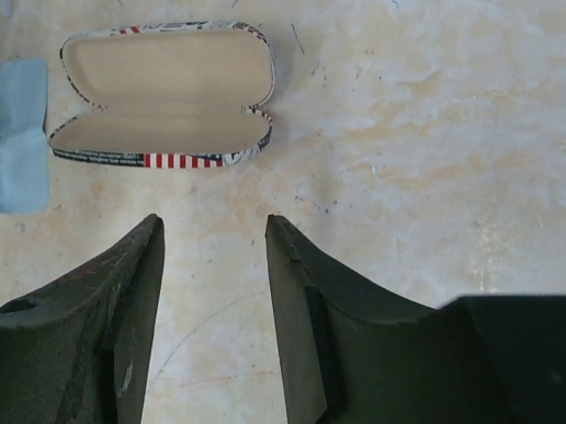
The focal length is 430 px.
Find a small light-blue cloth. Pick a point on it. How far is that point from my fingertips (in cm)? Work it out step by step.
Where the fingertips would meet: pixel (217, 223), depth ≈ 14.9 cm
Small light-blue cloth: pixel (4, 165), depth ≈ 37.4 cm
Ahead = object depth - fingertip depth = 37.4 - 14.9 = 22.5 cm
Right of the fingertips ≈ -19.1 cm
Down from the fingertips ≈ -1.9 cm
Total distance = √(ahead² + right² + down²) = √(22.5² + (-19.1)² + (-1.9)²) = 29.6 cm
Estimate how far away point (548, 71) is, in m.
0.244
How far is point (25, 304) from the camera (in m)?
0.074
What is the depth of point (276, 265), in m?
0.122
